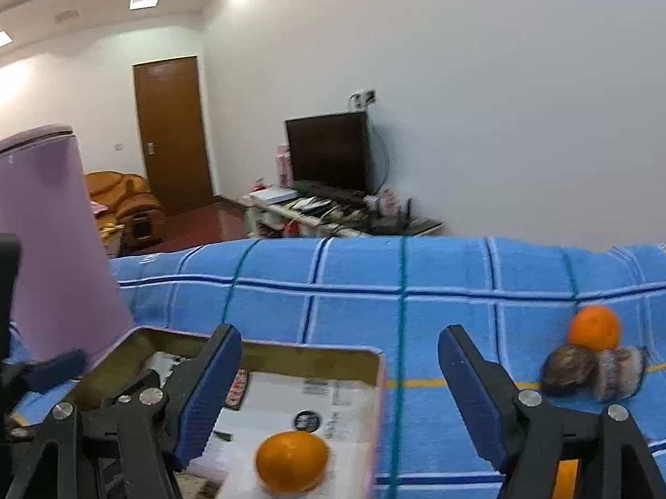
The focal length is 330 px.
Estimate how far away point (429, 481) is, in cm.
14.5
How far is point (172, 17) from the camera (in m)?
3.261
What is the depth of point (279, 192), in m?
2.290
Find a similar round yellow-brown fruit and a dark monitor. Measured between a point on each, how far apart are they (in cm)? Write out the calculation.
Similar round yellow-brown fruit: pixel (293, 459), depth ≈ 14.1 cm
Dark monitor: pixel (329, 150), depth ≈ 186.2 cm
Gap across the image ≈ 63.3 cm
Depth gap = 186.2 - 14.1 = 172.1 cm
Total distance = sqrt(gap across the image^2 + depth gap^2) = sqrt(63.3^2 + 172.1^2) = 183.4 cm
